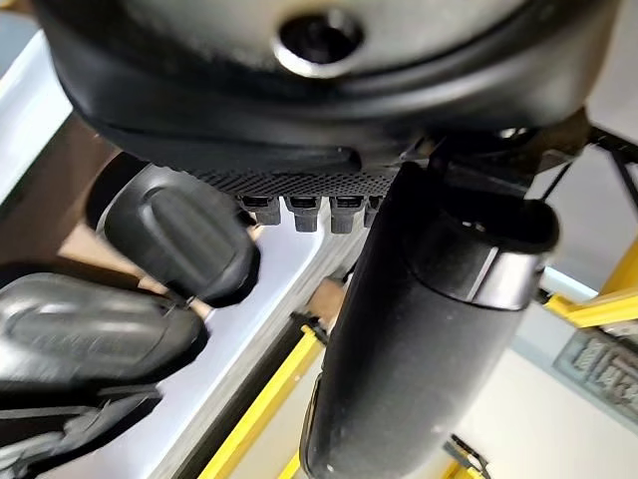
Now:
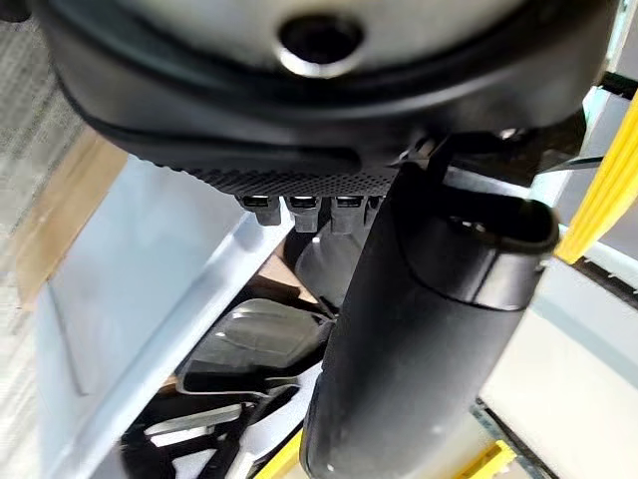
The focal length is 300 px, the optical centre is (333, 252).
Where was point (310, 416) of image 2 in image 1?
on the gripper
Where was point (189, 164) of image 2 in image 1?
on the gripper
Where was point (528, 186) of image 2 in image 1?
on the gripper
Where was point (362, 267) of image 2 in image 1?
on the gripper
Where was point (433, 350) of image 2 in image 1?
on the gripper
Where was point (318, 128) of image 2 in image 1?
on the gripper
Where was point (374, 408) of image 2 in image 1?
on the gripper
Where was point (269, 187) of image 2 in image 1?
on the gripper
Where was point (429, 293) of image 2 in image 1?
on the gripper
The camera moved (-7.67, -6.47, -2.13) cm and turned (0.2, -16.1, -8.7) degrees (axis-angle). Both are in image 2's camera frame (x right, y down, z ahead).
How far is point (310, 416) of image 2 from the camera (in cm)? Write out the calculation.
Same point in image 1: it moves with the camera, so can't triangulate
Depth ≈ 8.5 cm
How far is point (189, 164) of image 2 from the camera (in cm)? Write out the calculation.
Same point in image 1: it moves with the camera, so can't triangulate
Depth ≈ 6.2 cm
